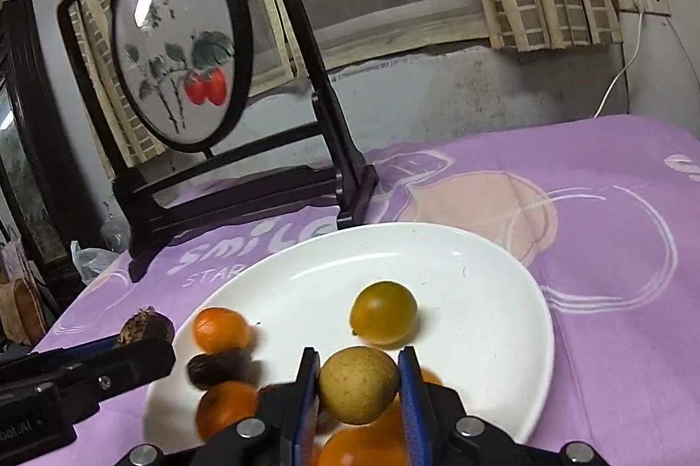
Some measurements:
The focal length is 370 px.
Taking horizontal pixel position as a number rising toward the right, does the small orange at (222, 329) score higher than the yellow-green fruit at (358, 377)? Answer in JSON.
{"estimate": "no"}
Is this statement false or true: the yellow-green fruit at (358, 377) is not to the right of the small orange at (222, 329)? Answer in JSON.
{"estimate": "false"}
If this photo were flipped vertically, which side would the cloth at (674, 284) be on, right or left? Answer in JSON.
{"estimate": "right"}
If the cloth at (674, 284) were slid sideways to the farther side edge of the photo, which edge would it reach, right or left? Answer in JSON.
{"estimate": "left"}
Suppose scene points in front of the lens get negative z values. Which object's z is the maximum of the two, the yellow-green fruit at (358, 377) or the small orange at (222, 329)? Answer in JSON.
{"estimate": "the yellow-green fruit"}
